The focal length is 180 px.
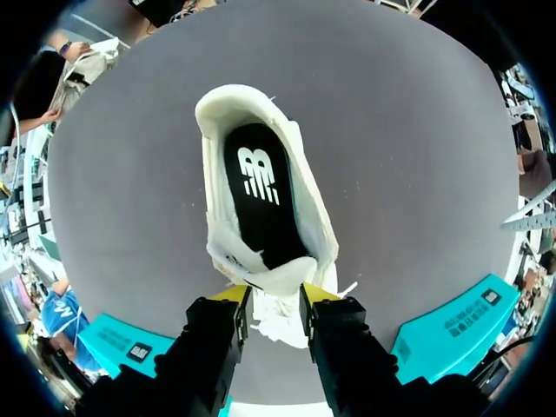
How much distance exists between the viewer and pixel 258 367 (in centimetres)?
26.9

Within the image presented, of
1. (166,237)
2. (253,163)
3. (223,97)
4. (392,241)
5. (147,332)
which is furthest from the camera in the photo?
(147,332)

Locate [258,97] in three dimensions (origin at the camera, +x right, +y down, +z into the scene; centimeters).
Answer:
(-1.1, -6.8, 9.3)

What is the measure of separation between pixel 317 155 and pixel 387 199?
0.345 feet

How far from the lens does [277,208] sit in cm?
17.7

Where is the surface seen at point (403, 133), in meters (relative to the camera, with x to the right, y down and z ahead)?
(0.170, -0.106, 0.186)

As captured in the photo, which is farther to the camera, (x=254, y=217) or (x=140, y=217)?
(x=140, y=217)

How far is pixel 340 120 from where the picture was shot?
0.19 metres

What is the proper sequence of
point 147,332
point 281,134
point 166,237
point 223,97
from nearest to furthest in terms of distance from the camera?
point 223,97 < point 281,134 < point 166,237 < point 147,332

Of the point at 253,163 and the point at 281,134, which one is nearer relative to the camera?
the point at 281,134

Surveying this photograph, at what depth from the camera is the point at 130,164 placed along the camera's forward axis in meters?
0.22

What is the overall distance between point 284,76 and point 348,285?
0.944ft

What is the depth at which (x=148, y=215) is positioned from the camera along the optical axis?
0.750 feet

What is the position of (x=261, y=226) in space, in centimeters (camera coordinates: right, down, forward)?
(-1.5, 1.4, 18.3)

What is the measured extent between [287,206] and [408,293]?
0.828 feet

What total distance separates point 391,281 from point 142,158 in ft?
1.36

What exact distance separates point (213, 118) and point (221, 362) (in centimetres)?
12.9

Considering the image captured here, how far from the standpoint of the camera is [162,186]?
0.22 meters

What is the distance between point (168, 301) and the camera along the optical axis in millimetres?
253

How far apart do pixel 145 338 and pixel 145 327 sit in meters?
0.03

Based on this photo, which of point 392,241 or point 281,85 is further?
point 392,241

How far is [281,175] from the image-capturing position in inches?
6.65

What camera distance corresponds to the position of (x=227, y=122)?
0.12 m
